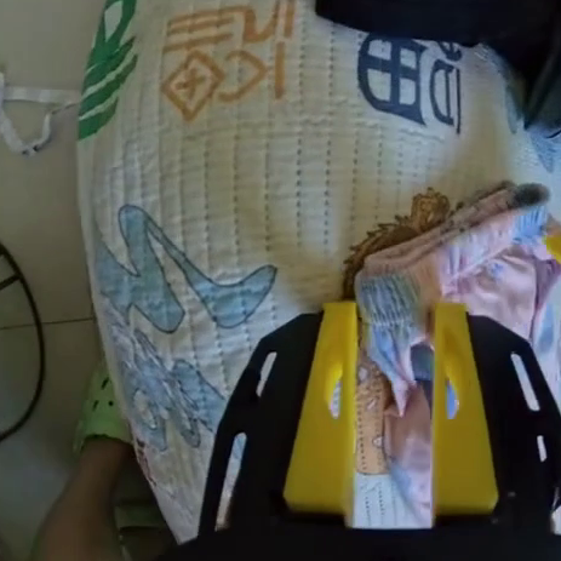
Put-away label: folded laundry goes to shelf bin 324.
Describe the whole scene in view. A gripper with yellow and black jaws is held over a pale quilted cover printed with colourful designs, with a crumpled pink and blue piece of fabric between the jaws. A dark item lies at the top right. On the left, a person's leg and a green shoe can be seen on a light tiled floor.
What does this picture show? A yellow and black gripper is reaching for a crumpled pink and blue cloth on a printed quilted cover.
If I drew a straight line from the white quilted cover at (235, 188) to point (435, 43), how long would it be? About 12.5 cm.
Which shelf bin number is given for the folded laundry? The folded laundry goes to shelf bin 324.
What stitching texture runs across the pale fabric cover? Quilted rows of stitched lines
